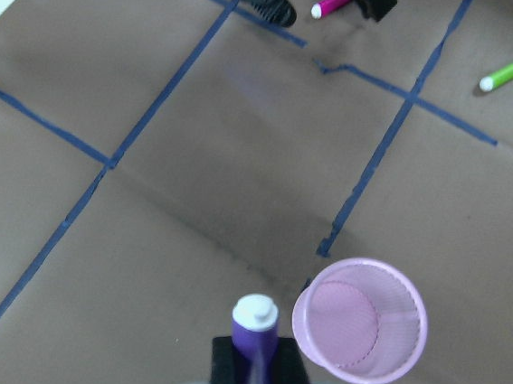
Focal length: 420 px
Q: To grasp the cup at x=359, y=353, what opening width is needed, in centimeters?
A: Somewhere near 9.2 cm.
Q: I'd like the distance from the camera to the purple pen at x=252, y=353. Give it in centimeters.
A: Estimated at 14.4 cm.
